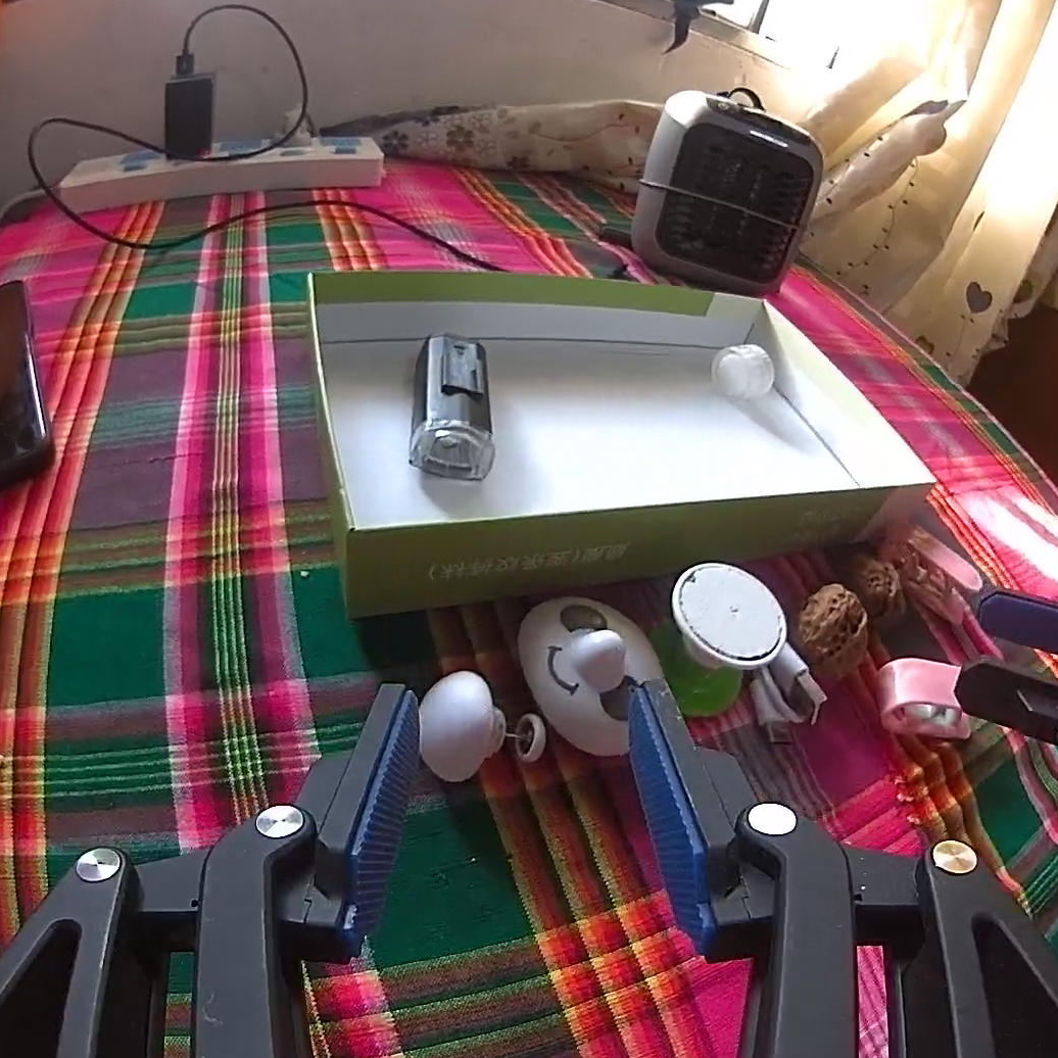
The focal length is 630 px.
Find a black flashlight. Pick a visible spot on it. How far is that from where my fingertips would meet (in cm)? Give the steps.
Where the fingertips would meet: pixel (519, 703), depth: about 13.1 cm
Black flashlight: pixel (449, 401), depth: about 20.8 cm
Forward = object depth - fingertip depth = 20.8 - 13.1 = 7.7 cm
Right of the fingertips: about -2.4 cm
Down from the fingertips: about -8.1 cm
Straight-line distance = sqrt(forward^2 + right^2 + down^2) = sqrt(7.7^2 + (-2.4)^2 + (-8.1)^2) = 11.4 cm
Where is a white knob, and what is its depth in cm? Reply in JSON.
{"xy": [458, 739], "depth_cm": 13.4}
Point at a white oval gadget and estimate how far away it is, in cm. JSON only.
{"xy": [582, 686], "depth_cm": 15.0}
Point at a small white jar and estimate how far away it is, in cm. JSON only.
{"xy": [742, 371], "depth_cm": 28.1}
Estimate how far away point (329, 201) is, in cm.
35.9
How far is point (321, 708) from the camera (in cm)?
15.2
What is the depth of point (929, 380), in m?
0.422
